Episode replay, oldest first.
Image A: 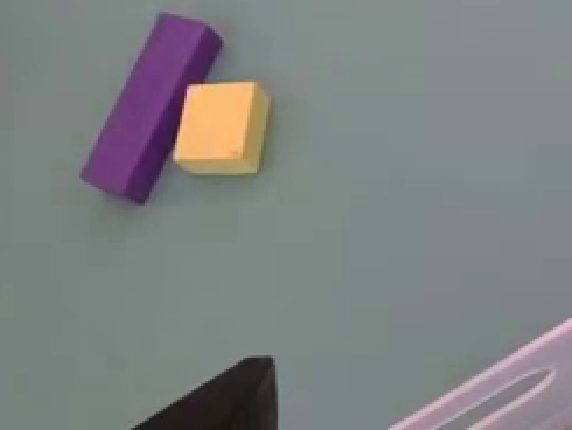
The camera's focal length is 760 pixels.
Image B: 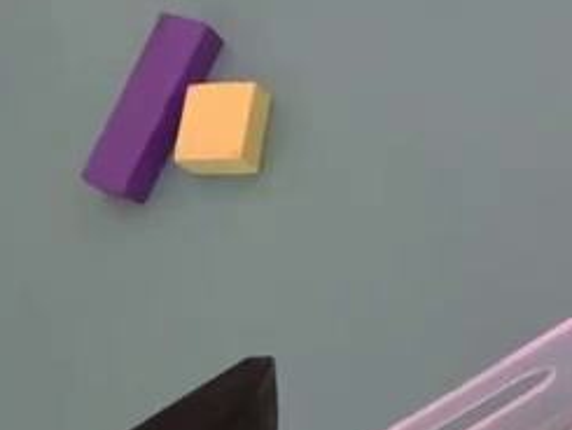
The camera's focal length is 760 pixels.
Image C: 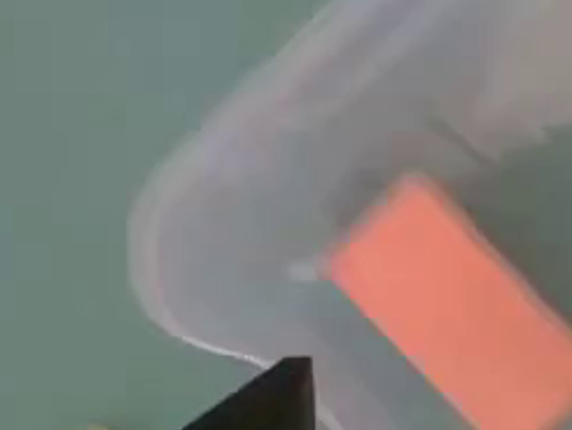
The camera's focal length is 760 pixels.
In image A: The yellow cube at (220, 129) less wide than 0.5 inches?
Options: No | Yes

No

